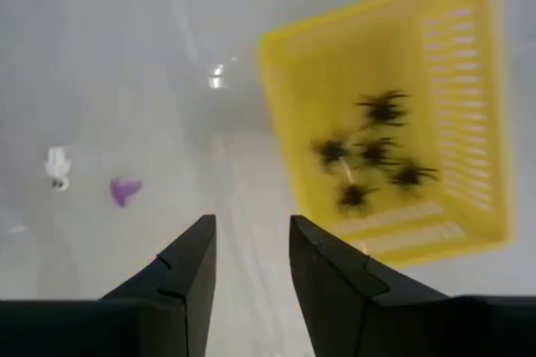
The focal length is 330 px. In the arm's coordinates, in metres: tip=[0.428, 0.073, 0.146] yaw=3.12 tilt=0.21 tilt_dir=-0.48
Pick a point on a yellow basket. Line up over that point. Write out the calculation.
Yellow basket: at (416, 46)
Where the gripper would land: (279, 155)
Error right in the picture ≈ 0.083 m
Error up in the picture ≈ 0.074 m
Picture right, in the arm's axes = (cos(yaw), sin(yaw)) = (cos(3.12), sin(3.12)) = (-1.000, 0.022)
Picture up, in the arm's axes = (-sin(yaw), cos(yaw)) = (-0.022, -1.000)
Move = error right * picture right + error up * picture up = 0.083 * (-1.000, 0.022) + 0.074 * (-0.022, -1.000) = (-0.085, -0.072) m
Target = tip + move = (0.428, 0.073) + (-0.085, -0.072) = (0.343, 0.001) m
Distance to move = sqrt((-0.085)^2 + (-0.072)^2) = 0.111 m
Lined up before the move (within 0.02 m)? 0.111 >= 0.02, so no
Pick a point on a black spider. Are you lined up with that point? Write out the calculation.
Black spider: at (383, 111)
Where the gripper would land: (279, 155)
Error right in the picture ≈ 0.069 m
Error up in the picture ≈ 0.034 m
Picture right, in the arm's axes = (cos(yaw), sin(yaw)) = (cos(3.12), sin(3.12)) = (-1.000, 0.022)
Picture up, in the arm's axes = (-sin(yaw), cos(yaw)) = (-0.022, -1.000)
Move = error right * picture right + error up * picture up = 0.069 * (-1.000, 0.022) + 0.034 * (-0.022, -1.000) = (-0.070, -0.032) m
Target = tip + move = (0.428, 0.073) + (-0.070, -0.032) = (0.358, 0.041) m
Distance to move = sqrt((-0.070)^2 + (-0.032)^2) = 0.077 m
Lined up (within 0.02 m)? 0.077 >= 0.02, so no
